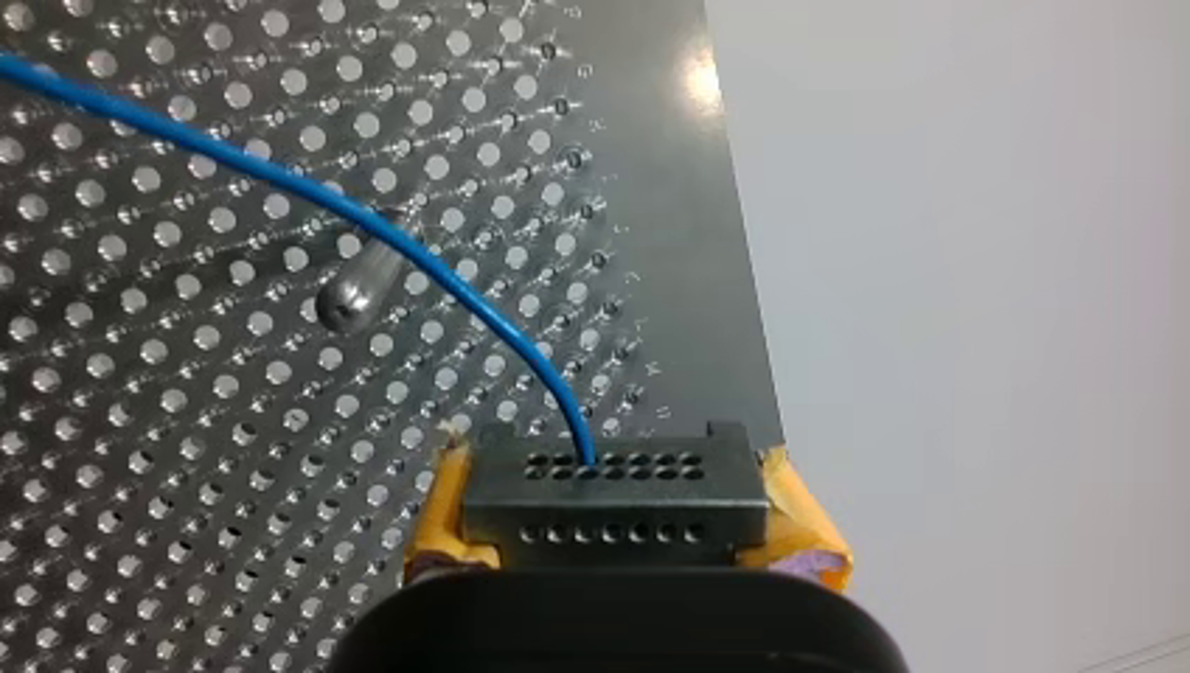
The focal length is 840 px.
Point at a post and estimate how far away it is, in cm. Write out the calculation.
Pixel: (357, 298)
Endpoints: (337, 272), (380, 304)
Apparent size = √((380 - 337)² + (304 - 272)²) = 54 px
Actual size ≈ 1.1 cm
Depth = focal length · actual size / apparent size = 840 · 1.1 / 54 = 17.1 cm
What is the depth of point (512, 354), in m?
0.339
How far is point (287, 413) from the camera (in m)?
0.332
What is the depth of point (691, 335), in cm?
35.0
